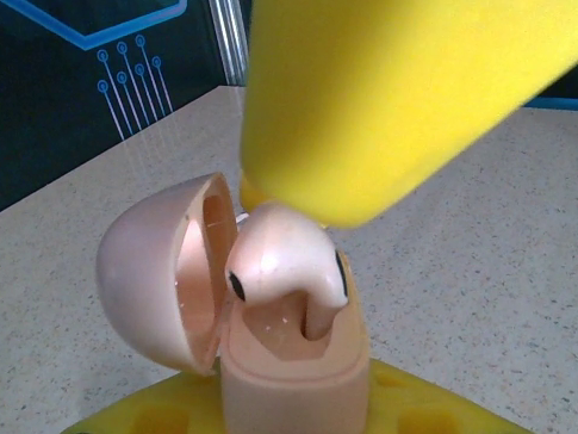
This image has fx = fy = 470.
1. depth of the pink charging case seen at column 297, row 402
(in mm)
About 53 millimeters from the camera.
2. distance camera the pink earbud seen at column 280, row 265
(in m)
Maybe 0.062 meters.
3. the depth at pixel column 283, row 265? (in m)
I'd estimate 0.062 meters.
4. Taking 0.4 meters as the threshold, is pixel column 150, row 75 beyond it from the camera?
yes
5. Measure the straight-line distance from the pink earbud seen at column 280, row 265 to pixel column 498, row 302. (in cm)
Roughly 32.4 centimeters.
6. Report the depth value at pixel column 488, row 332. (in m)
Pixel column 488, row 332 sits about 0.320 meters away.
